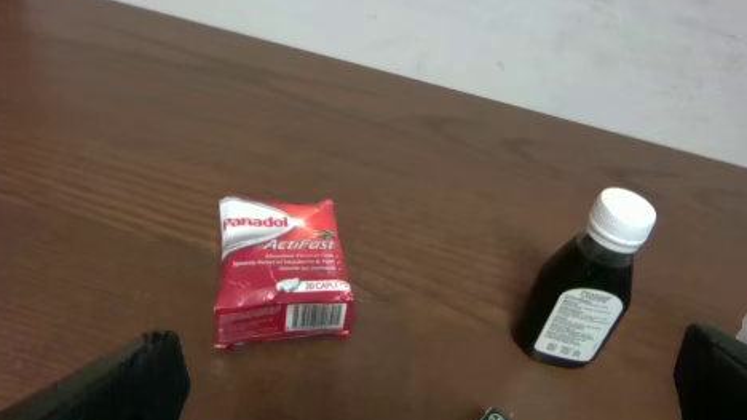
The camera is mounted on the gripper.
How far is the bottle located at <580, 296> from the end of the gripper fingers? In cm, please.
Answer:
~20.3 cm
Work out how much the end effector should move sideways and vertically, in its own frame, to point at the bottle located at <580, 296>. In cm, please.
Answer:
8.6 cm to the right / 11.0 cm down
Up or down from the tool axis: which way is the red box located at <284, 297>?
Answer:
down
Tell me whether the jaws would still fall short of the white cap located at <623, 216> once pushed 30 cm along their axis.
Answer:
no
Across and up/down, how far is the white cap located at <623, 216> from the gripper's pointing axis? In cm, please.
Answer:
10.1 cm to the right / 6.0 cm down
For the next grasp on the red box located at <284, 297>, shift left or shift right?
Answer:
left
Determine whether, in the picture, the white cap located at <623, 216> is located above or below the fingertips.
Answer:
above
